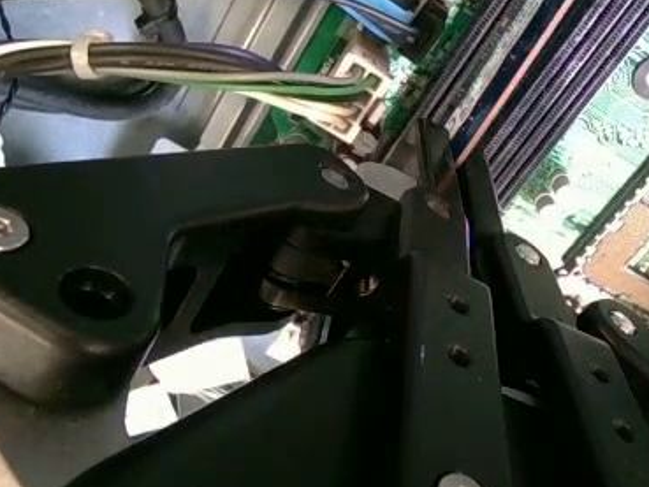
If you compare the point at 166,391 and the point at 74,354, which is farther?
the point at 166,391

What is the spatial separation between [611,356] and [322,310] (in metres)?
0.046

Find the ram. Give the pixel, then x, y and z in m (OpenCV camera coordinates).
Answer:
[546, 32], at (0.054, -0.051, 0.160)

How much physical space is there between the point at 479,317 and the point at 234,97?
12.1 centimetres

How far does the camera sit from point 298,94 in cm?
13.8

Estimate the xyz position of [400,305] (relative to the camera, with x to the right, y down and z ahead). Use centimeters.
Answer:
(1.0, 0.8, 9.3)

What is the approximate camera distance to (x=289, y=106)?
5.52 inches

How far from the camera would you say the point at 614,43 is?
160 mm

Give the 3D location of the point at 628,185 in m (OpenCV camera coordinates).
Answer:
(0.085, -0.016, 0.186)

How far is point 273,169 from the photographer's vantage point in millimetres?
106

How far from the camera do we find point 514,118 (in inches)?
6.81

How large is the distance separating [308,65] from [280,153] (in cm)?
7.3

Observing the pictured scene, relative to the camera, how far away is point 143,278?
76 mm

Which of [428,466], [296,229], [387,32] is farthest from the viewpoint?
[387,32]

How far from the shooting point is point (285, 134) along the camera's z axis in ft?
0.606

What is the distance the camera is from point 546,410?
8.8cm

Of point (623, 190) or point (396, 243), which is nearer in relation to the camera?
point (396, 243)

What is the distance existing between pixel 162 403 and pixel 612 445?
0.476 ft
